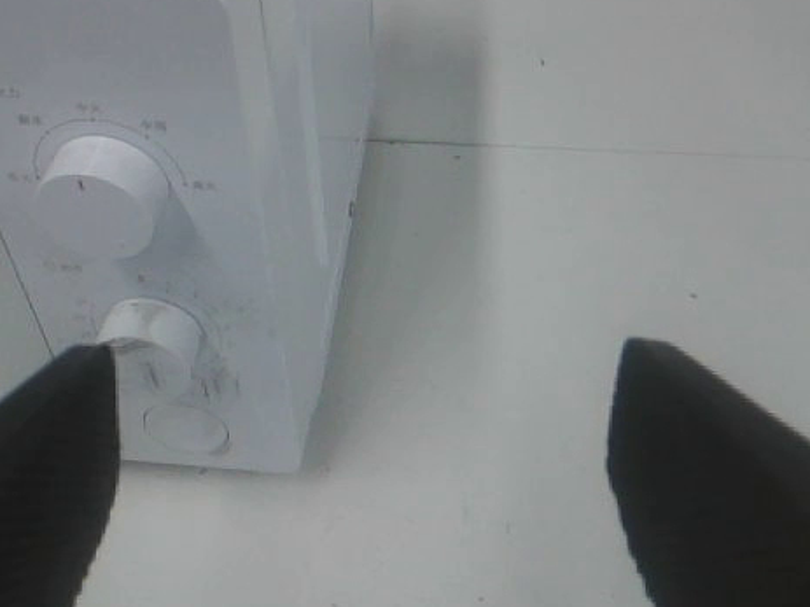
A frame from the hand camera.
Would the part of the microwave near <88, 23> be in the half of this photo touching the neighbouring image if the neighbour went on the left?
Yes.
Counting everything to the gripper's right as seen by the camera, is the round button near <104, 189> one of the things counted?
No.
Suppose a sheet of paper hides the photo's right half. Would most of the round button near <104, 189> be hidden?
No.
